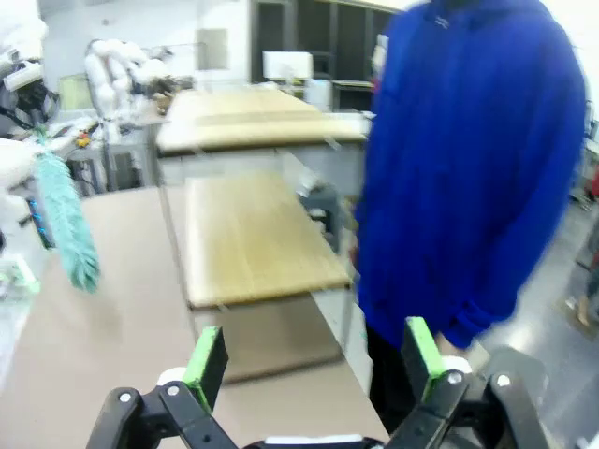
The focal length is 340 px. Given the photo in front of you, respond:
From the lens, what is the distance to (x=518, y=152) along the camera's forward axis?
41.0cm

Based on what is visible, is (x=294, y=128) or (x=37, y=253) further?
(x=37, y=253)

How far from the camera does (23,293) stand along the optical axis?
0.746 metres

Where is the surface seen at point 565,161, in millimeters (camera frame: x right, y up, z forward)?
(371, 99, 358)

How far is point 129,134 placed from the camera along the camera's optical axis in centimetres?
217.2

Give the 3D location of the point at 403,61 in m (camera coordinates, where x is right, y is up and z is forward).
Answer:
(0.194, 0.320, 0.553)

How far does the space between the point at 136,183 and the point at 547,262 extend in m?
3.534

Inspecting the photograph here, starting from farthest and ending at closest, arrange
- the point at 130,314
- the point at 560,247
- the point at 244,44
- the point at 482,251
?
the point at 244,44
the point at 560,247
the point at 130,314
the point at 482,251

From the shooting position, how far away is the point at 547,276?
6.722 feet

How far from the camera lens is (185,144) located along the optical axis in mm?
286

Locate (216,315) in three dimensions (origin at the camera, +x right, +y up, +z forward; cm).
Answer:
(-14.9, -14.9, 57.8)

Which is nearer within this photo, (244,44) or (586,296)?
(586,296)

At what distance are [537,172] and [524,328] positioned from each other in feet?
5.593

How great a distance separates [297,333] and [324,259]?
0.173 metres

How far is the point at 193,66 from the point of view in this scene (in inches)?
213.41

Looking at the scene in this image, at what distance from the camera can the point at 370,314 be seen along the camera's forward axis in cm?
76.0

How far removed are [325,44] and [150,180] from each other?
18.219 feet

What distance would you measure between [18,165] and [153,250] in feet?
1.691

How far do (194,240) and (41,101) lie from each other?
481 millimetres

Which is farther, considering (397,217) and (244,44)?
(244,44)

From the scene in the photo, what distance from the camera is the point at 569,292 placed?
6.116 ft

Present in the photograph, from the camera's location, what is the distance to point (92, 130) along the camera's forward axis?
2.134 metres

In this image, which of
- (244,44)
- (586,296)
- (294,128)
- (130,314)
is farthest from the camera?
(244,44)
